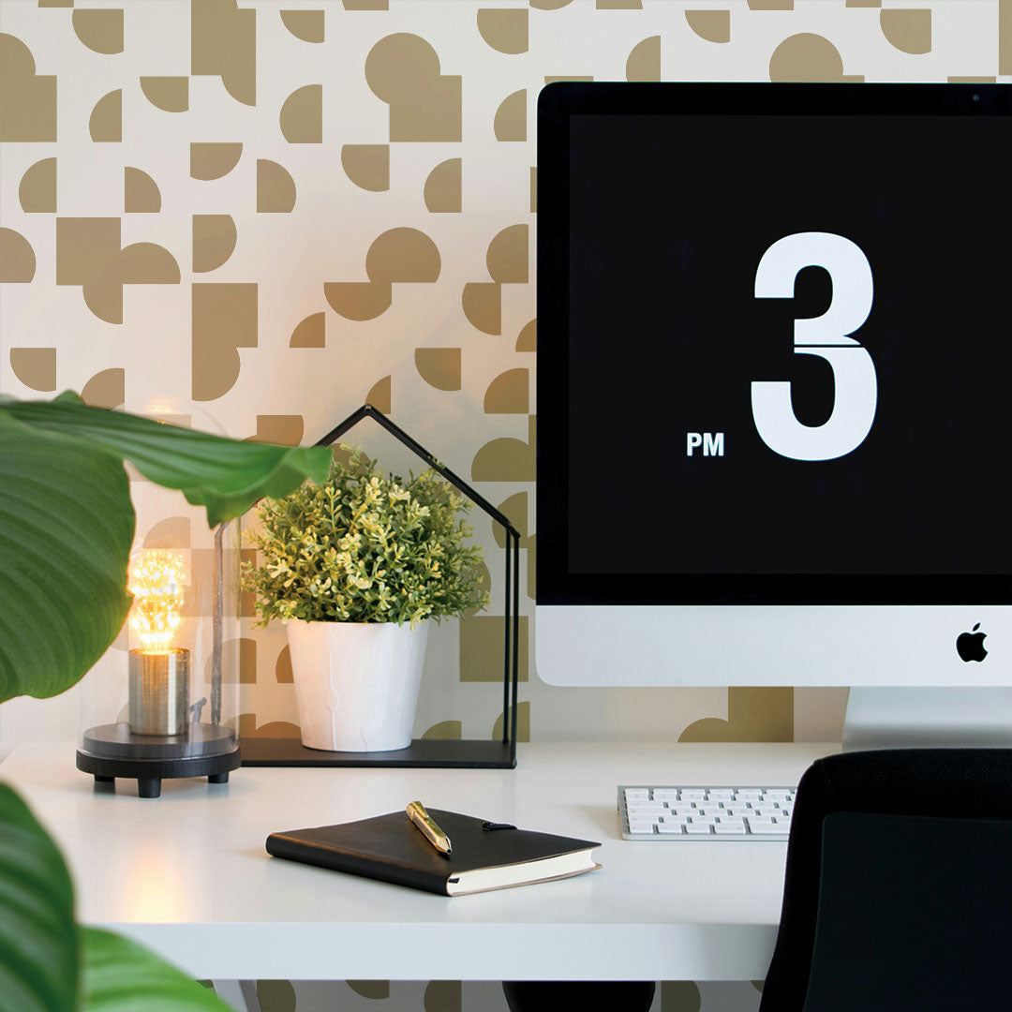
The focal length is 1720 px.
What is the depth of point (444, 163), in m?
1.449
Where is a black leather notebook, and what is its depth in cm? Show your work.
Location: (428, 863)
Endpoints: (267, 845), (598, 867)
Apparent size = sqrt((598 - 267)^2 + (867 - 845)^2) = 332 px
True size: about 20.2 cm
Distance = focal length * true size / apparent size = 1720 * 20.2 / 332 = 104.7 cm
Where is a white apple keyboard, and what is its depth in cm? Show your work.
Location: (706, 811)
Endpoints: (618, 811), (793, 810)
Apparent size = sqrt((793 - 618)^2 + (811 - 810)^2) = 175 px
True size: about 11.6 cm
Distance = focal length * true size / apparent size = 1720 * 11.6 / 175 = 114.0 cm
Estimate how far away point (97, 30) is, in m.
1.444
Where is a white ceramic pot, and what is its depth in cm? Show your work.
Location: (356, 683)
Endpoints: (352, 622), (362, 751)
Apparent size = sqrt((362 - 352)^2 + (751 - 622)^2) = 129 px
True size: about 9.9 cm
Distance = focal length * true size / apparent size = 1720 * 9.9 / 129 = 132.0 cm
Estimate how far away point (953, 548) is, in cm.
124.1
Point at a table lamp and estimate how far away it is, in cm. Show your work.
Location: (168, 647)
Endpoints: (153, 796), (195, 409)
Apparent size = sqrt((195 - 153)^2 + (796 - 409)^2) = 389 px
True size: about 28.8 cm
Distance = focal length * true size / apparent size = 1720 * 28.8 / 389 = 127.3 cm
